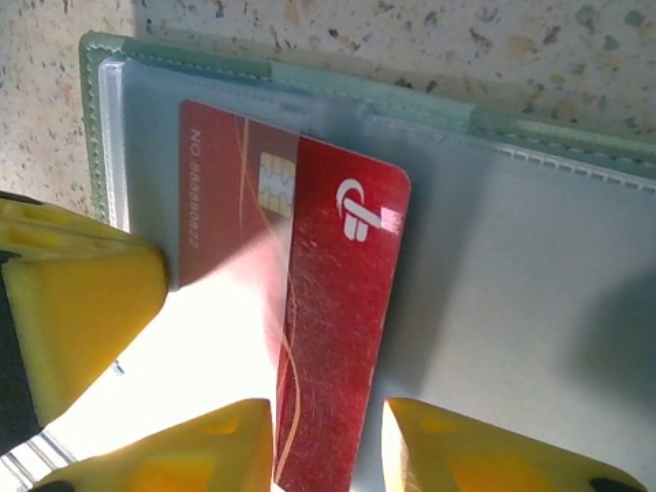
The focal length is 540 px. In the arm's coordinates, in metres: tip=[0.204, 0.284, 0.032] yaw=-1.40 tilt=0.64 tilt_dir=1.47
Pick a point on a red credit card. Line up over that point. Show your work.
Red credit card: pixel (257, 176)
Spot straight below the gripper: (364, 391)
Offset right in the image ≈ -0.025 m
Offset up in the image ≈ 0.039 m
Image right, in the arm's axes = (cos(yaw), sin(yaw)) = (cos(-1.40), sin(-1.40)) = (0.170, -0.985)
Image up, in the arm's axes = (-sin(yaw), cos(yaw)) = (0.985, 0.170)
Move = offset right * image right + offset up * image up = -0.025 * (0.170, -0.985) + 0.039 * (0.985, 0.170) = (0.034, 0.031) m
New position = tip + move = (0.204, 0.284) + (0.034, 0.031) = (0.238, 0.315) m
Distance to move = sqrt(0.034^2 + 0.031^2) = 0.046 m
Lined up to begin with (within 0.02 m)? 0.046 >= 0.02, so no
